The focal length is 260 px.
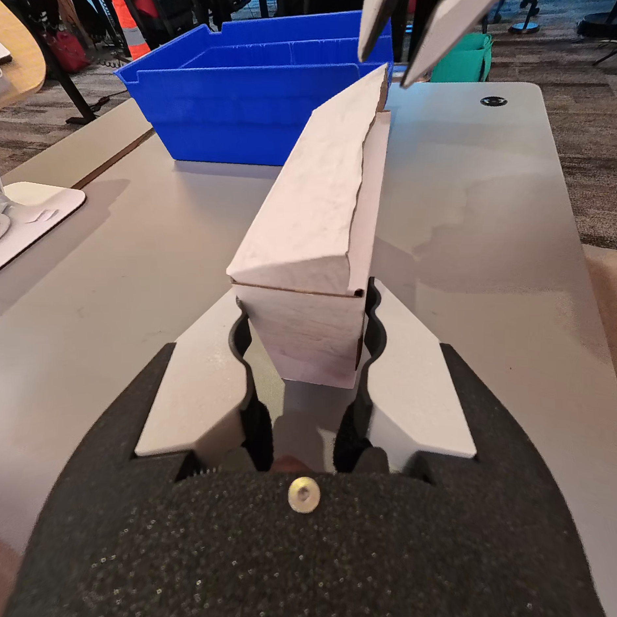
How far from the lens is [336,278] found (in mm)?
92

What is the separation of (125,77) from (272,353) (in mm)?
393

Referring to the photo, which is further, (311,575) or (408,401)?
(408,401)

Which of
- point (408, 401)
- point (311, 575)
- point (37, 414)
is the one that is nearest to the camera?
point (311, 575)

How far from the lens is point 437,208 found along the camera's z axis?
0.271 metres

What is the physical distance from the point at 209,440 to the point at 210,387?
0.016 meters

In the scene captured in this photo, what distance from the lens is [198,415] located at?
0.222 ft

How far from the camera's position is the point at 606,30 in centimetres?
223.6

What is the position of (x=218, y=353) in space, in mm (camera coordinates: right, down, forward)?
(-30, 15, 87)

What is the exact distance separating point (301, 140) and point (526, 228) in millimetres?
226

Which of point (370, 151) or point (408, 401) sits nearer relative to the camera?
point (408, 401)

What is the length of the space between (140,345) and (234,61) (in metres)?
0.477

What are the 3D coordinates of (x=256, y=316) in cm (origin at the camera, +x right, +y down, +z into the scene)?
(-2.3, 0.4, 11.7)

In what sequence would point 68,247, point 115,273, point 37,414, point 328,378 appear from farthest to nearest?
point 68,247 → point 115,273 → point 37,414 → point 328,378

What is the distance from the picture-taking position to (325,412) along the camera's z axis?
170 millimetres

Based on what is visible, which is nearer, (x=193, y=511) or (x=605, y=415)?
(x=193, y=511)

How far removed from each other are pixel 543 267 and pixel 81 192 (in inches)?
20.84

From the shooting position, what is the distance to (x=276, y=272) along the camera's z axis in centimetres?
9.5

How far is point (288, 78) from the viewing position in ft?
0.848

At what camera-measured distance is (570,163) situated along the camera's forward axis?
53.00 inches

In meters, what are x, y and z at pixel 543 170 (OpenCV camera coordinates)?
(0.254, -0.149, 0.287)

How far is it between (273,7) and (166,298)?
520.8 cm

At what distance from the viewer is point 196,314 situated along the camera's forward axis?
22.6cm
